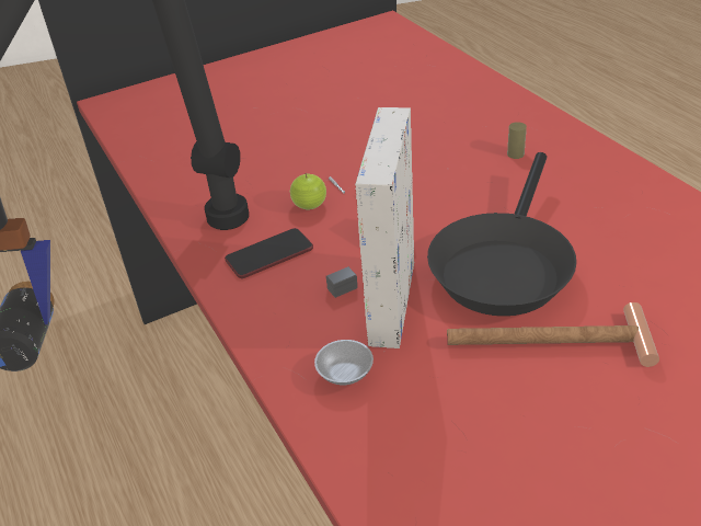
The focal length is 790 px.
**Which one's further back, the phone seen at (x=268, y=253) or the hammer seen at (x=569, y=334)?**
The phone

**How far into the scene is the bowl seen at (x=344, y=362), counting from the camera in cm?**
119 cm

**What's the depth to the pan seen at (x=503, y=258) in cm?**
135 cm

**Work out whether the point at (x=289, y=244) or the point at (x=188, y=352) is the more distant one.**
The point at (x=188, y=352)

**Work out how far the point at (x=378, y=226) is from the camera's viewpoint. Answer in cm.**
107 cm

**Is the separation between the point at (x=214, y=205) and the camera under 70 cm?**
No

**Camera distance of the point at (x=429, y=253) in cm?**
131 cm

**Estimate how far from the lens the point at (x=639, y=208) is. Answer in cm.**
144 cm

